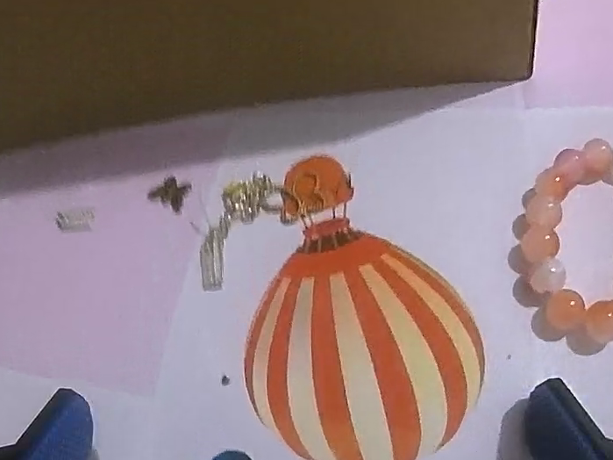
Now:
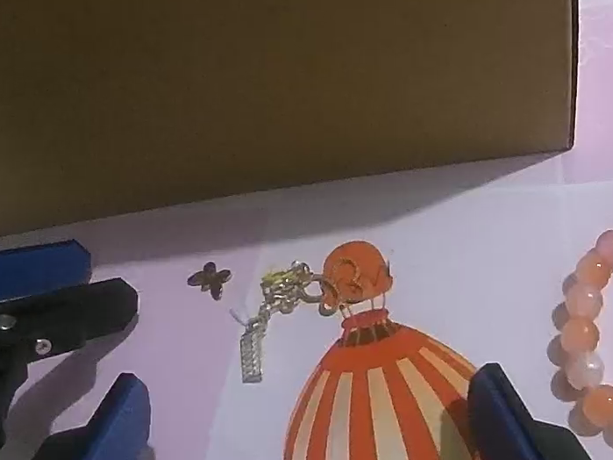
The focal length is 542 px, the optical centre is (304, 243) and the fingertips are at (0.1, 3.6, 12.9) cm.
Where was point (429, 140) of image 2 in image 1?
[391, 64]
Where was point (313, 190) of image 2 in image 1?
[275, 110]
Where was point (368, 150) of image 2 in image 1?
[332, 69]
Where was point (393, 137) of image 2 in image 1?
[357, 56]
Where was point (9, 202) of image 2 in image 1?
out of view
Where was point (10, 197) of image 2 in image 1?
out of view
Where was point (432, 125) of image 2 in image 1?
[394, 52]
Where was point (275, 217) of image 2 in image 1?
[236, 134]
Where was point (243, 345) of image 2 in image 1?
[203, 253]
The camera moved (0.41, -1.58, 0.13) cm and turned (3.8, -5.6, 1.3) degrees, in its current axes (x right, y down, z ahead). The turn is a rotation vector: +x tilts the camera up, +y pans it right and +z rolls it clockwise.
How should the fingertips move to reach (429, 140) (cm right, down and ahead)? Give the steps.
Match in image 1: (391, 64)
Lens distortion: too large to triangulate
Estimated depth ≈ 16.1 cm
Right of the camera ≈ 3.8 cm
Down from the camera ≈ -3.2 cm
Offset = (right, down, depth) − fingertips = (3.8, -3.2, 16.1) − (0.1, 3.6, 12.9) = (3.7, -6.8, 3.2) cm
Would closing now pinch that exact spot? no
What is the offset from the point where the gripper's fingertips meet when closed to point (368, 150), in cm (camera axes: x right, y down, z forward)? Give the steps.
Match in image 1: (332, 69)
Lens distortion: too large to triangulate
Estimated depth ≈ 16.8 cm
Right of the camera = (x − centre x) × depth ÷ focal length = (368 − 304) × 16.8 ÷ 542 = 2.0 cm
Down from the camera = (y − centre y) × depth ÷ focal length = (150 − 243) × 16.8 ÷ 542 = -2.9 cm
Offset = (right, down, depth) − fingertips = (2.0, -2.9, 16.8) − (0.1, 3.6, 12.9) = (1.9, -6.5, 3.9) cm
Would closing now pinch that exact spot? no
